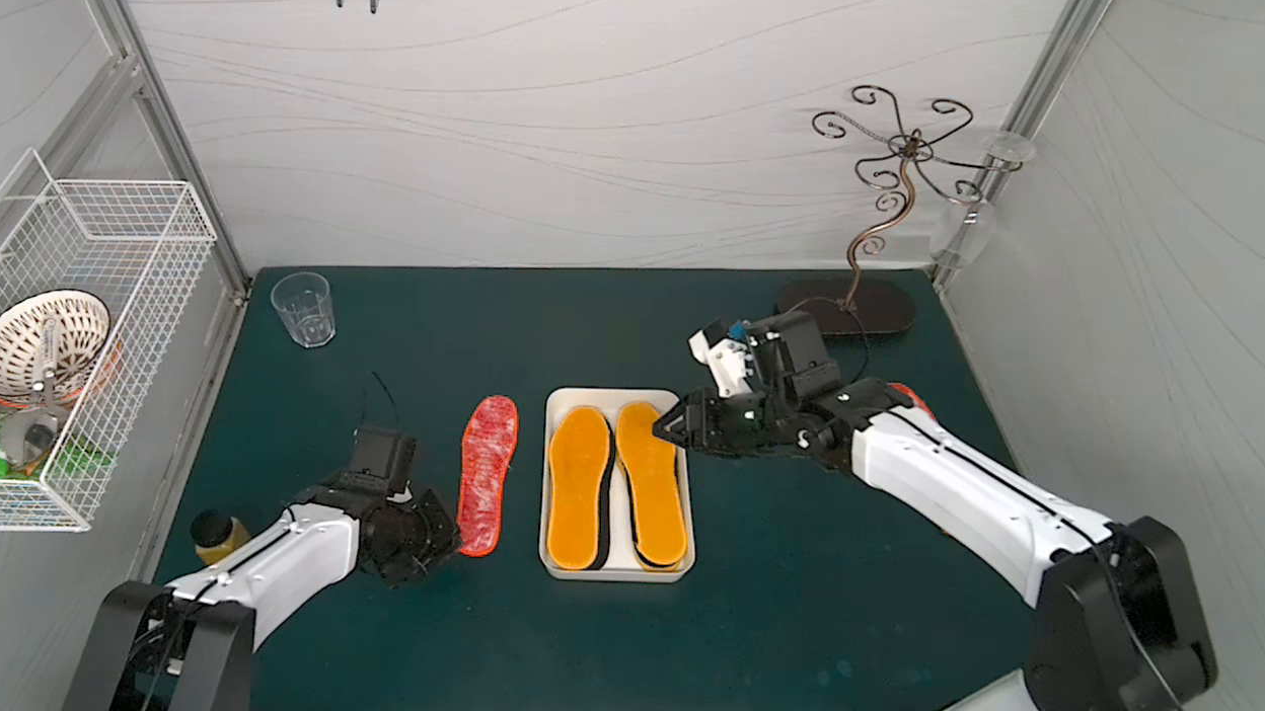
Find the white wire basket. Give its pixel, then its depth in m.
(14, 387), 0.658 m
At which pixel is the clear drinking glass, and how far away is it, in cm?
(303, 301), 114.9 cm
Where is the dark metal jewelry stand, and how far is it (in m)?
(845, 308), 1.181 m
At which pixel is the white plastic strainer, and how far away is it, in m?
(36, 344), 0.681 m
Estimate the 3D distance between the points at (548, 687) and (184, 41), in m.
0.914
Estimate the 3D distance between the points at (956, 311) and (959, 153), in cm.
40.0
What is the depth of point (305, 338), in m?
1.141
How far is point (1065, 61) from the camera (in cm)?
96.2
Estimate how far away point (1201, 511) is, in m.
0.774
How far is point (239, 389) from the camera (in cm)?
109.8
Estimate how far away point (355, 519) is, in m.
0.639
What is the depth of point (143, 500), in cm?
102.5
